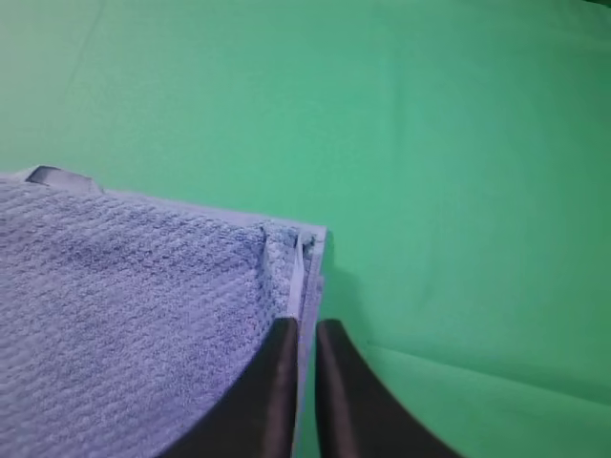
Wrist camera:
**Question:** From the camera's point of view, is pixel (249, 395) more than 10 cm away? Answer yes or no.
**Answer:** no

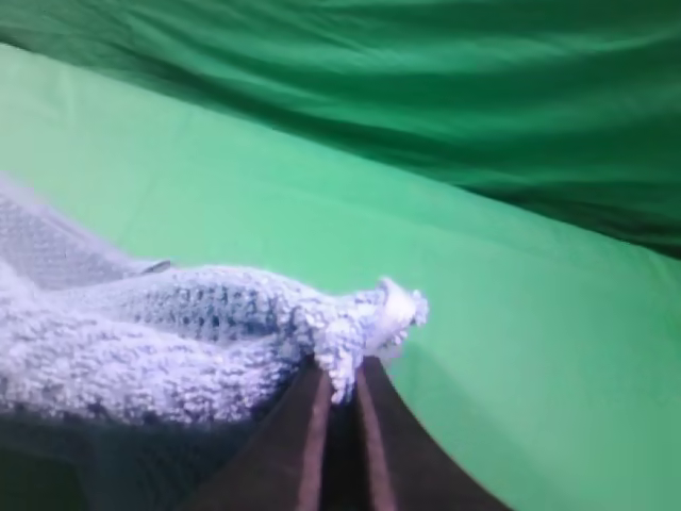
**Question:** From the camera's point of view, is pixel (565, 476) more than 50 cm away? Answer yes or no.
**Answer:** no

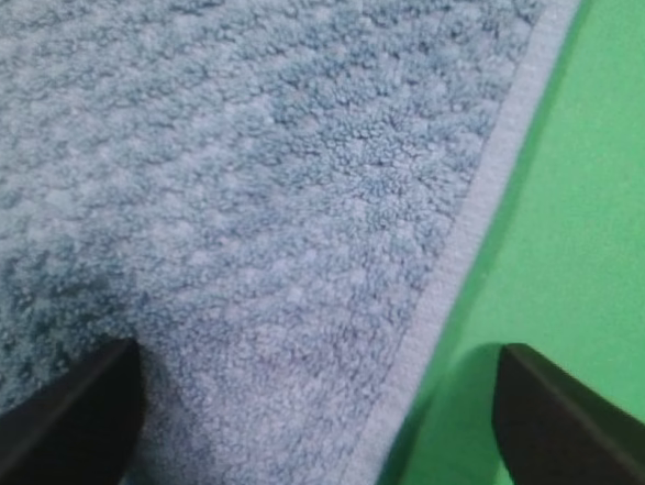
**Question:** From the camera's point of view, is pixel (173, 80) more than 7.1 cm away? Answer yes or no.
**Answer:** yes

